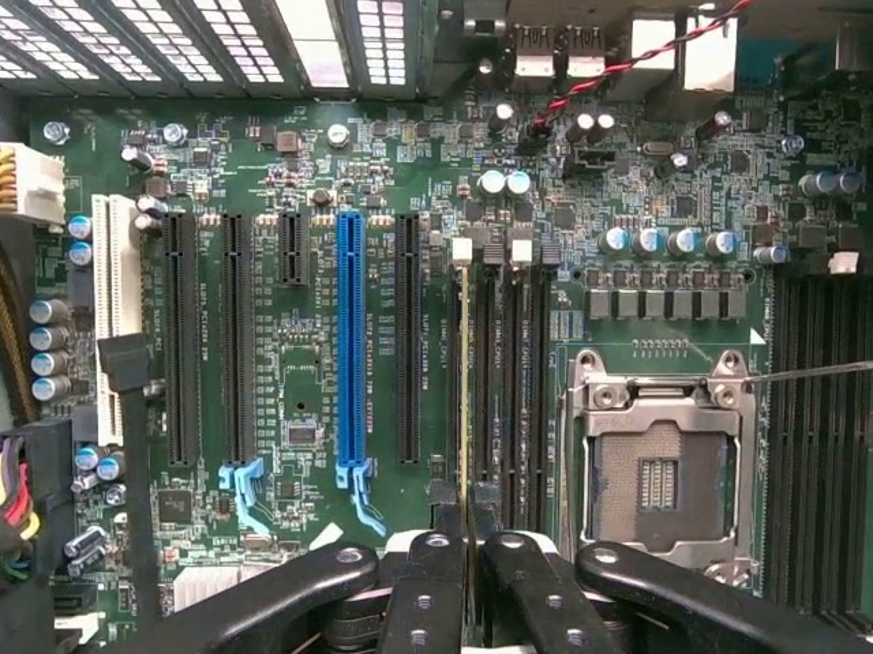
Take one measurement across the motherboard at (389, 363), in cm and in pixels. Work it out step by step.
Actual span ≈ 26.9 cm
Opposite edges: (45, 372), (773, 354)
Apparent span = √((773 − 45)² + (372 − 354)²) = 728 px
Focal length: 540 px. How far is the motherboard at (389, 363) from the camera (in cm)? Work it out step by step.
Depth = focal length × actual span / apparent span = 540 × 26.9 / 728 = 20.0 cm
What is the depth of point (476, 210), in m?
0.20
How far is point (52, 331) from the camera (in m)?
0.19
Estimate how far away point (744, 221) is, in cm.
20.3
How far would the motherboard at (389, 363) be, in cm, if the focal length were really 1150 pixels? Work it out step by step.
Depth = focal length × actual span / apparent span = 1150 × 26.9 / 728 = 42.5 cm
